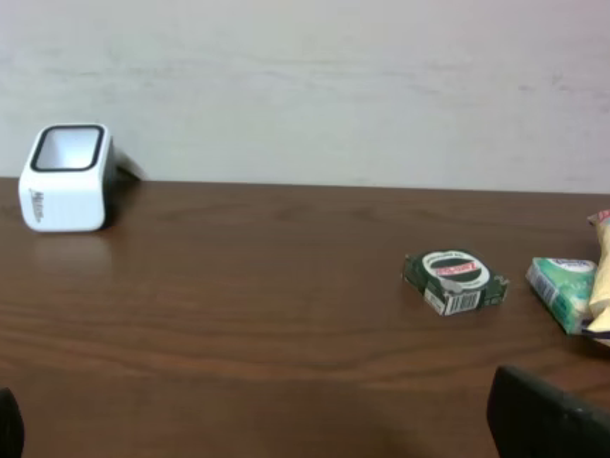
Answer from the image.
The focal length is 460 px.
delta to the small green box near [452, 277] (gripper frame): 7 inches right / 4 inches down / 11 inches forward.
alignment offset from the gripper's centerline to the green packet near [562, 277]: 10 inches right / 4 inches down.
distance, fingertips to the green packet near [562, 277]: 15 inches.
